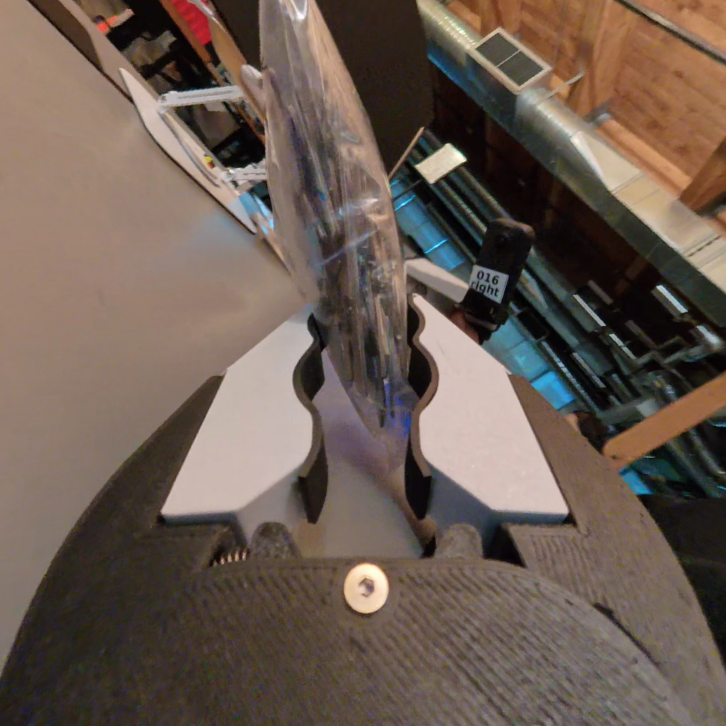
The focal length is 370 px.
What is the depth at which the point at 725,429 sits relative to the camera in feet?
10.449

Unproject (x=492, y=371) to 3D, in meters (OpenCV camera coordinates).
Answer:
(0.033, 0.002, 0.095)

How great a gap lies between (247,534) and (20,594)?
0.084 m

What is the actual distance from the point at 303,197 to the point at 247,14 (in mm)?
424

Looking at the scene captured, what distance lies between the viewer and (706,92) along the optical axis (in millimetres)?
2361

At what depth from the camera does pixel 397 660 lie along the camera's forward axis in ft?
0.153

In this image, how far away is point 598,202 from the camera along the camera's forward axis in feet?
8.872

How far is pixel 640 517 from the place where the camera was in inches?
2.52

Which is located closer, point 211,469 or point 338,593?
point 338,593

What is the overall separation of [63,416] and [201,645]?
0.424 ft

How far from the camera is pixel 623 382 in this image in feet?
16.103

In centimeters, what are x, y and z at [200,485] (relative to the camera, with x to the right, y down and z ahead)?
(-3.0, 2.2, 7.0)

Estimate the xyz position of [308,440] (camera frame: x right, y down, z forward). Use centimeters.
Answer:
(-1.1, 1.5, 7.8)

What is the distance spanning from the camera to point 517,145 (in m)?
4.257

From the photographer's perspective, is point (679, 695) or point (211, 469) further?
point (211, 469)

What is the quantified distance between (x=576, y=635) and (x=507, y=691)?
0.011m

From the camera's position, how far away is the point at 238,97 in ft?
1.414

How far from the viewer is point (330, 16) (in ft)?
1.394

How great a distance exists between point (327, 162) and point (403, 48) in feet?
2.072

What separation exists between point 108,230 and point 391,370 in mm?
221
